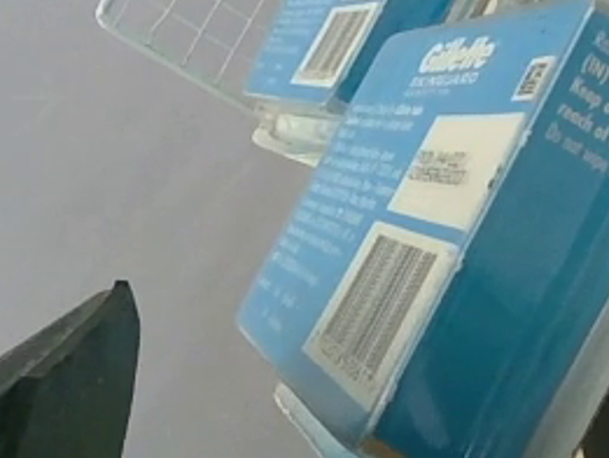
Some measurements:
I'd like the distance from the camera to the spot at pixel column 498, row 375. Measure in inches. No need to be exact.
5 in.

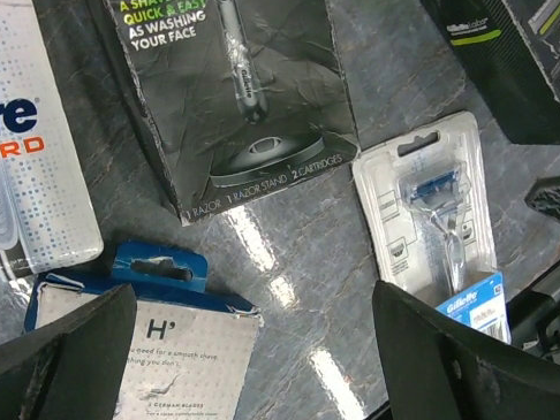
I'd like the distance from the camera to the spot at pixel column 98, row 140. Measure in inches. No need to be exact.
9 in.

